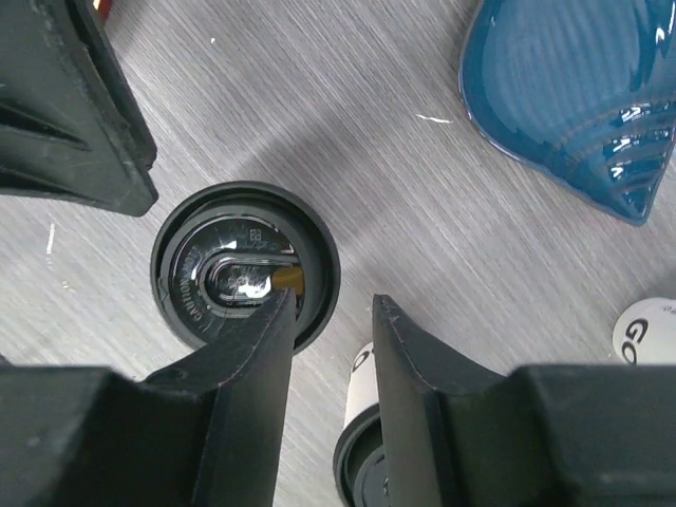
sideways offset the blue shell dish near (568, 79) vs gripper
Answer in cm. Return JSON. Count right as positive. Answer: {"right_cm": 15.6}
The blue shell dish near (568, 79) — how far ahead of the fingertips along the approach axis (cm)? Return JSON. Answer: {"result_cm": 18.4}
